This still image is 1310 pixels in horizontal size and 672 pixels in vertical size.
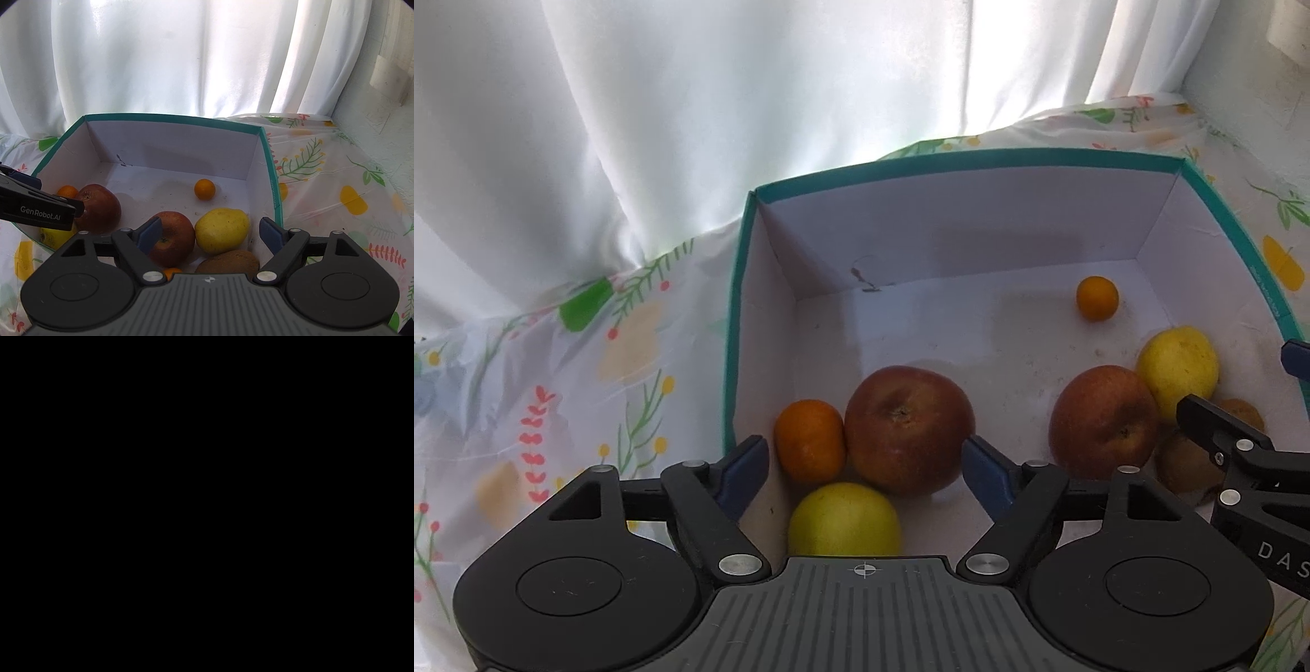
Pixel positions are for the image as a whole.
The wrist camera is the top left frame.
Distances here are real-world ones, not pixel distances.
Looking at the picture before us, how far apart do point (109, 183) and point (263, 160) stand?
0.823ft

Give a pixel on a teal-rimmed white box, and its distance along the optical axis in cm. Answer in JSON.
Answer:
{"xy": [272, 165], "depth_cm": 19.7}

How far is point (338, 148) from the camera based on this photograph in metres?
0.410

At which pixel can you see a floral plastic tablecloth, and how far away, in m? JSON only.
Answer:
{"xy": [337, 186], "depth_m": 0.324}

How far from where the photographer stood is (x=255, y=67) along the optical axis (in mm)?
364

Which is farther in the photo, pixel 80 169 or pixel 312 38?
pixel 312 38

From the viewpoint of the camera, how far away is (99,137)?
0.289 m

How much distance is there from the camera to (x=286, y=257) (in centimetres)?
6.7

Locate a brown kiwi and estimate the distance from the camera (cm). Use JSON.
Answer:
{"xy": [227, 261], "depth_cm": 18.3}

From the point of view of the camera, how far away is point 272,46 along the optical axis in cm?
32.3

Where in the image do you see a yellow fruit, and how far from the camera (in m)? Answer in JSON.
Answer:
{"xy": [223, 230], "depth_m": 0.202}

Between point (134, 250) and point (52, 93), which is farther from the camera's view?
point (52, 93)

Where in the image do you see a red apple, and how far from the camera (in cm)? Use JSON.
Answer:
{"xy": [172, 238], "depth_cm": 19.5}

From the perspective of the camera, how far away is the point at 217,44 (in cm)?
31.4

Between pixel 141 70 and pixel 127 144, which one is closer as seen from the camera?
pixel 127 144

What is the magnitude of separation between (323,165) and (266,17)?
12.96 inches

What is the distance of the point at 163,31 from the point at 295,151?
0.358 m

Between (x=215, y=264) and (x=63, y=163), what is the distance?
0.254 meters

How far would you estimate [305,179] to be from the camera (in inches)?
13.09

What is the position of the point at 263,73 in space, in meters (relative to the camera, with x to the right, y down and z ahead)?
(0.120, -0.224, 0.378)

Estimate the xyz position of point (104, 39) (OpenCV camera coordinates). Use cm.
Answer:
(-19.2, -24.7, 25.1)

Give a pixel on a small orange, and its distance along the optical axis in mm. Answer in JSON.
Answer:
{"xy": [204, 189], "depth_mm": 275}

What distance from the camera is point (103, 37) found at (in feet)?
0.809
